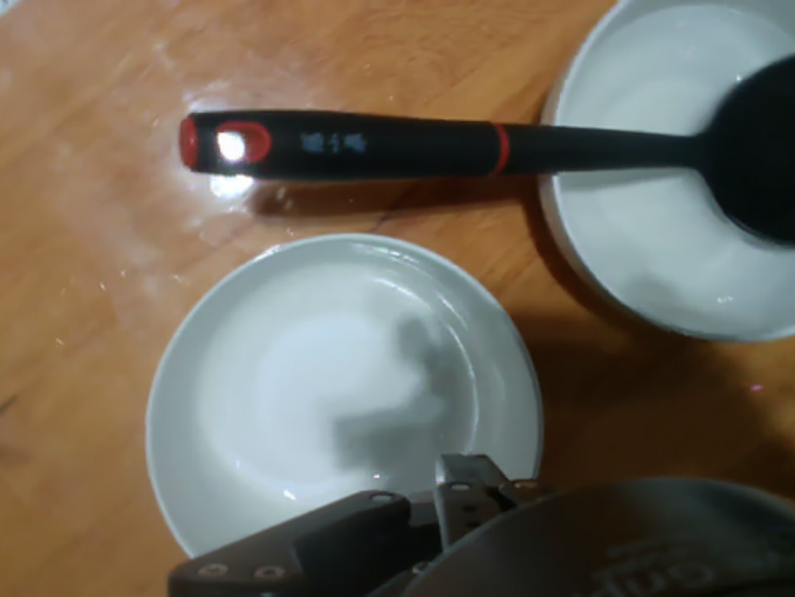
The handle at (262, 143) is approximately two centimetres in width.
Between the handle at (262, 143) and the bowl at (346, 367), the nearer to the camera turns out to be the handle.
